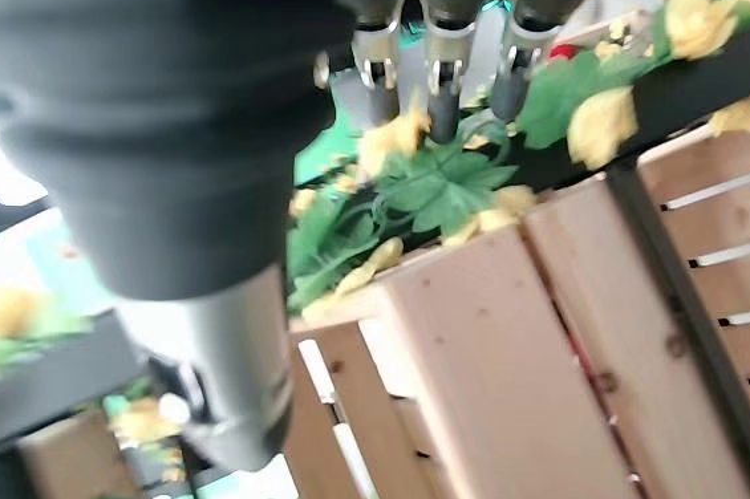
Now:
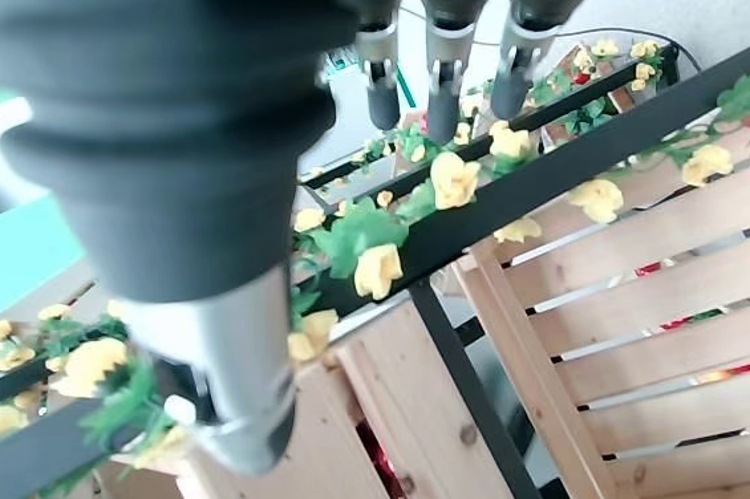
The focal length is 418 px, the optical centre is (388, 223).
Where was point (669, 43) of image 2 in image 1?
out of view
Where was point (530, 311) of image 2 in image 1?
[693, 263]
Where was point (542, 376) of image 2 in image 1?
hidden
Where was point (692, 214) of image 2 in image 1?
out of view
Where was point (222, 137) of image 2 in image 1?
on the gripper
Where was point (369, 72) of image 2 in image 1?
on the gripper
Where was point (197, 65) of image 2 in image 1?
on the gripper
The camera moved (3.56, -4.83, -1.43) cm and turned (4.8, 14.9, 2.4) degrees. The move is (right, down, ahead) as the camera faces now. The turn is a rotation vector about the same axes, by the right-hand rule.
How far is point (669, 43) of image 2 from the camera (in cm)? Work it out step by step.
In image 1: out of view, so can't triangulate
Depth ≈ 122.6 cm
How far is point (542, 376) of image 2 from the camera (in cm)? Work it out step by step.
In image 1: hidden, so can't triangulate
Depth ≈ 62.0 cm
